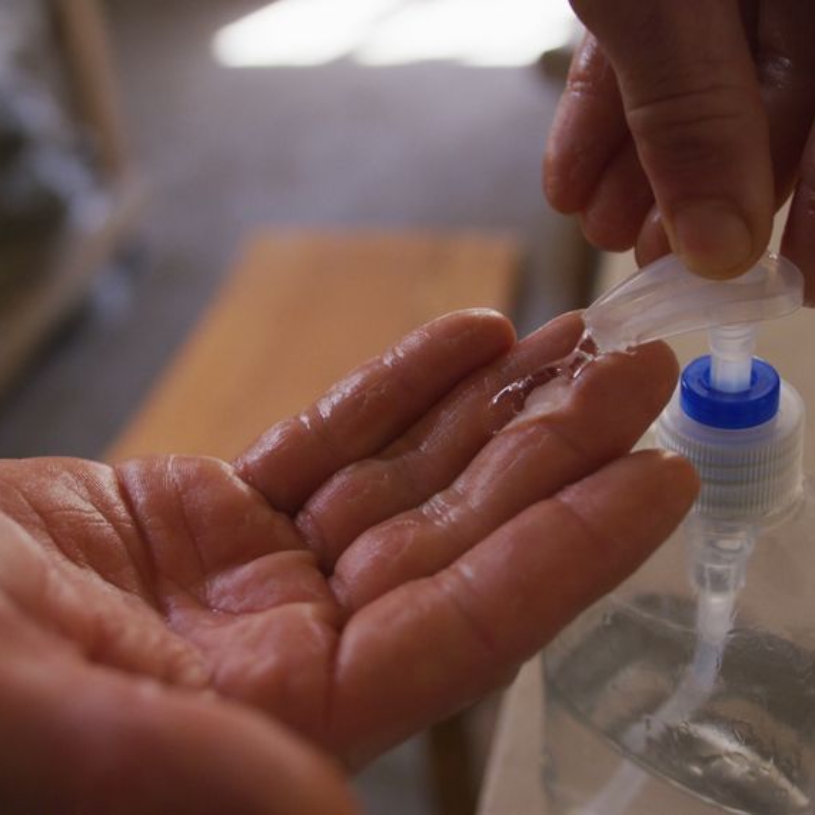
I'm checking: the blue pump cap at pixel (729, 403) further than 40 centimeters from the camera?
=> No
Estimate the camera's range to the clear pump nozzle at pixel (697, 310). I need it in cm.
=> About 33.4 centimeters
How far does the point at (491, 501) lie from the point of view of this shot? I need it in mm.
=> About 336 millimeters
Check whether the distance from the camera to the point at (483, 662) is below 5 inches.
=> No
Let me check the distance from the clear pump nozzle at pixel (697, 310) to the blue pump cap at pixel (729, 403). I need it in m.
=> About 0.020 meters
